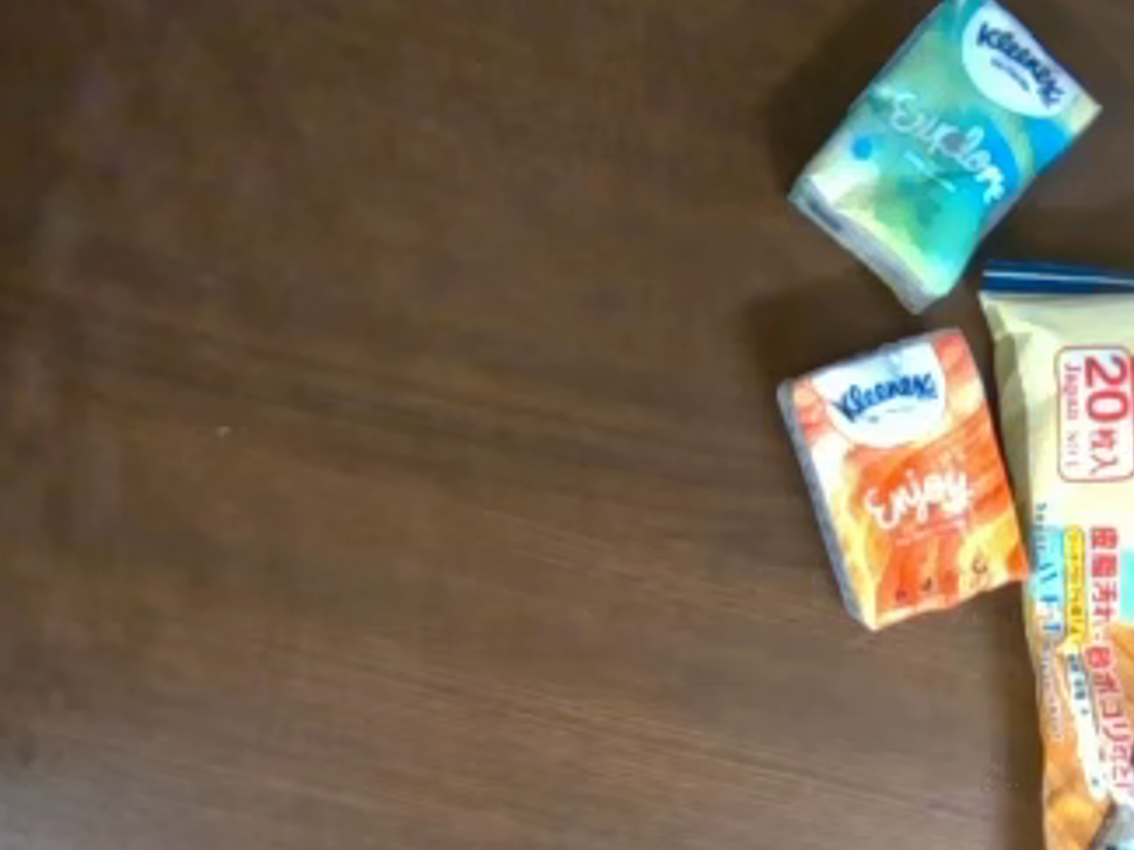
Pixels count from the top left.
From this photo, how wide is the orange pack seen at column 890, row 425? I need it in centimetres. 5.3 centimetres
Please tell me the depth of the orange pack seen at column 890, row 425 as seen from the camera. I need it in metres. 0.311 metres
